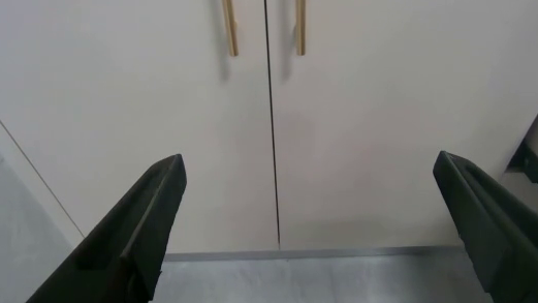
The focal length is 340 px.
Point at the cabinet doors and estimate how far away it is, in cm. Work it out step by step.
Pixel: (266, 113)
Edges: (3, 122), (271, 122)
Size in the image = 271 − 3 = 268 px
True size ≈ 35.9 cm
Depth = focal length × true size ÷ size in the image = 340 × 35.9 ÷ 268 = 45.5 cm
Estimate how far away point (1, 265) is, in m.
0.479
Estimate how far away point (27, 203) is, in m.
0.526
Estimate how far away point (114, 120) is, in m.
0.451
